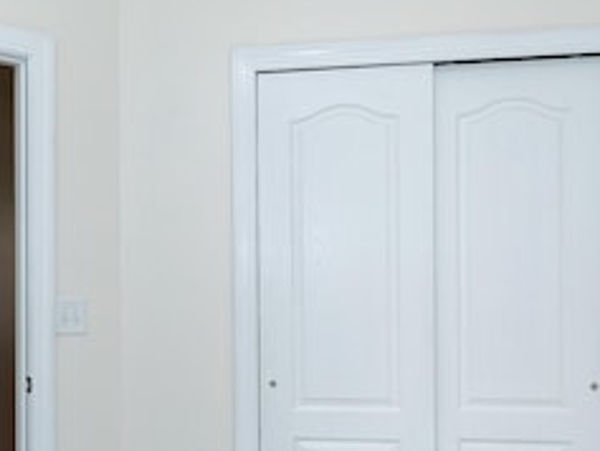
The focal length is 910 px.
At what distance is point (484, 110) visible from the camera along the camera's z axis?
3.32 metres

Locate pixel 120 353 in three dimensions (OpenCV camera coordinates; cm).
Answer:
(-66, 47, 324)

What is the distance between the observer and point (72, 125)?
3.16 meters

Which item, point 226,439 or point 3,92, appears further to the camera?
point 3,92

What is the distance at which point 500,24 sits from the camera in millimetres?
3260

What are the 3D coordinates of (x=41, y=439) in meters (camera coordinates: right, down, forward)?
(-0.88, 0.73, 2.97)

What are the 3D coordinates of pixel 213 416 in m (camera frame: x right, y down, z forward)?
(-0.31, 0.69, 3.23)

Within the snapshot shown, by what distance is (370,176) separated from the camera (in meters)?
3.29

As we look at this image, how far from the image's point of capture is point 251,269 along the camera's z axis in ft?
10.7

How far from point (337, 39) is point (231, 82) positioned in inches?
15.6

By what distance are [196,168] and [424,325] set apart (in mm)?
976

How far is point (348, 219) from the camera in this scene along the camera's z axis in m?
3.29

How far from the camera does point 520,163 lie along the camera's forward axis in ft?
10.8

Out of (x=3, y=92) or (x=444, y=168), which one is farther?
(x=3, y=92)

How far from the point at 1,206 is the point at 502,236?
125 inches

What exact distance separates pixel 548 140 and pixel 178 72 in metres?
1.30

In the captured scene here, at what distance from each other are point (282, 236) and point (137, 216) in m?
0.53

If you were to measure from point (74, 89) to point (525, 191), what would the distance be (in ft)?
5.24

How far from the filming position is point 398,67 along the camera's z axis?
3.29 m

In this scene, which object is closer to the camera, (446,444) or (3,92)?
(446,444)

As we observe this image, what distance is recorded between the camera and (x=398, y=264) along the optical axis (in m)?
3.26
